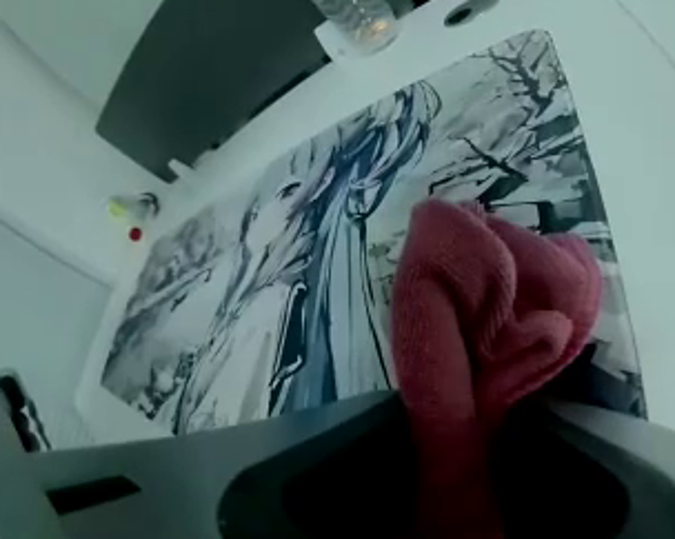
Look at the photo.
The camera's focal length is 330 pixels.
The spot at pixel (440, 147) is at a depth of 7.6 in.
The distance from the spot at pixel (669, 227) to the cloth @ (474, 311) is 3.2 in.
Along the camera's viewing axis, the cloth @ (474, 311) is 3.5 in out.
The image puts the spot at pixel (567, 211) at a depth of 4.5 in.
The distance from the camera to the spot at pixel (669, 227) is 3.1 in.
